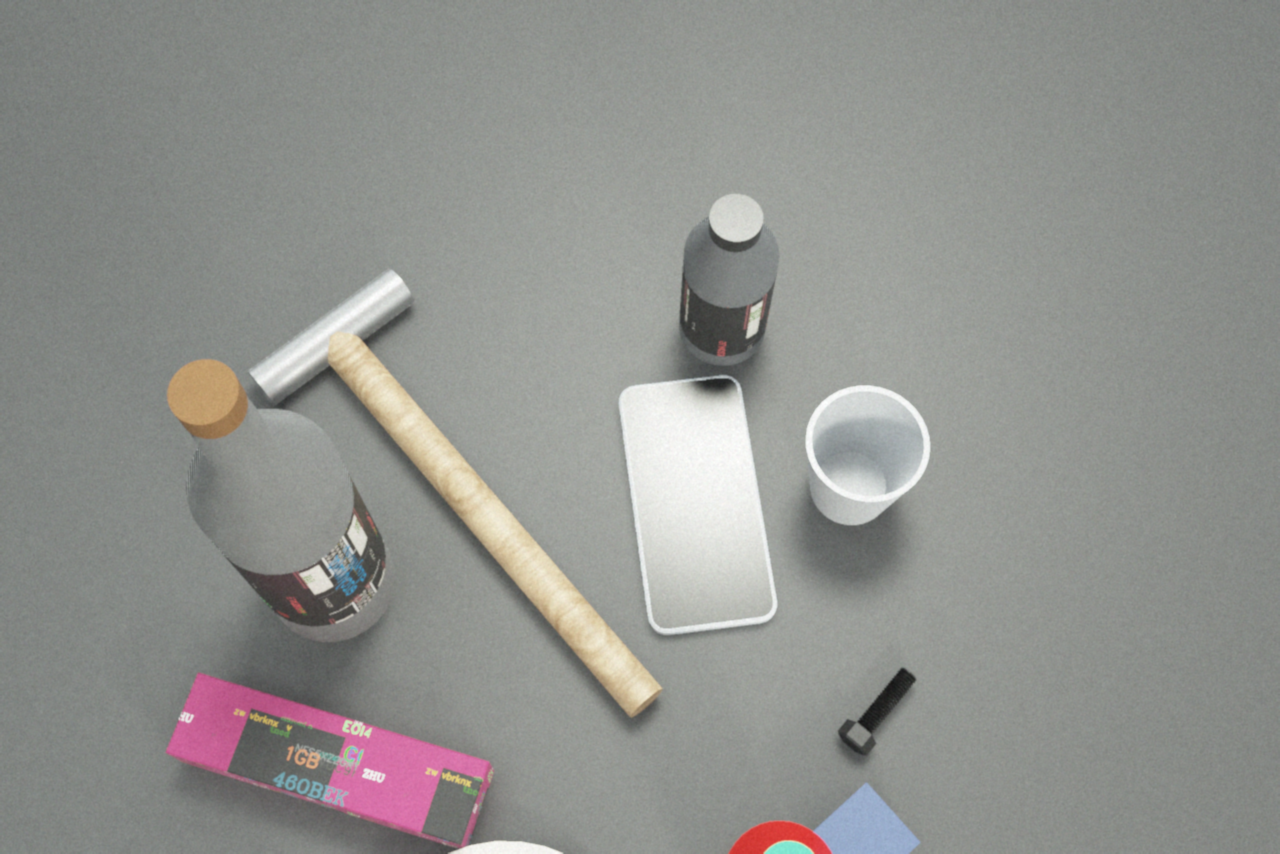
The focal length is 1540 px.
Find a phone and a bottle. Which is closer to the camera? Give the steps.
Phone: at (696, 506), depth ≈ 93.9 cm
Bottle: at (281, 507), depth ≈ 72.5 cm
Compare the depths: 72.5 < 93.9
Answer: bottle
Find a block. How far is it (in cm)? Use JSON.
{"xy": [866, 827], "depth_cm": 83.8}
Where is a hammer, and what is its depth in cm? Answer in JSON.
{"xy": [451, 475], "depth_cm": 92.8}
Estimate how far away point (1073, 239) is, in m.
1.01
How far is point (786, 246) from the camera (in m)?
1.01
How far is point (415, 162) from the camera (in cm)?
103.4
